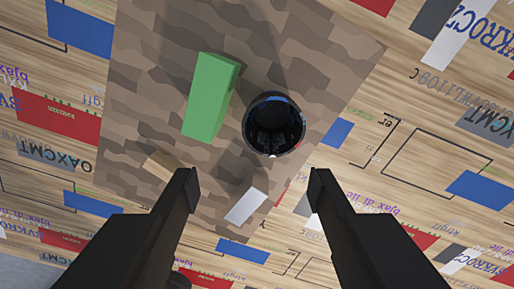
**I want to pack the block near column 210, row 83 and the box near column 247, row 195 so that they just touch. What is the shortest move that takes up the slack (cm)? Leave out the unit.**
7.6

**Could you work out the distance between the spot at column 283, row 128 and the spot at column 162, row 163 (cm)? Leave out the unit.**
17.3

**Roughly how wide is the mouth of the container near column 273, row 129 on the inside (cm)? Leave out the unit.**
5.5

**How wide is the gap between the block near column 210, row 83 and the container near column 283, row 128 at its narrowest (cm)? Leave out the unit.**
2.4

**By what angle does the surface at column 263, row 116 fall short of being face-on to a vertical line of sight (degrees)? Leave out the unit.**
0

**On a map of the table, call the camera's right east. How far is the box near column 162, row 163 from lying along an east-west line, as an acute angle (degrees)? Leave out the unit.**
41

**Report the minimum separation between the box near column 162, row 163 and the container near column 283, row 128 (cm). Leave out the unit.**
12.5

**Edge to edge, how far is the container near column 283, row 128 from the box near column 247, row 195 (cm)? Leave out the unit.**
5.8

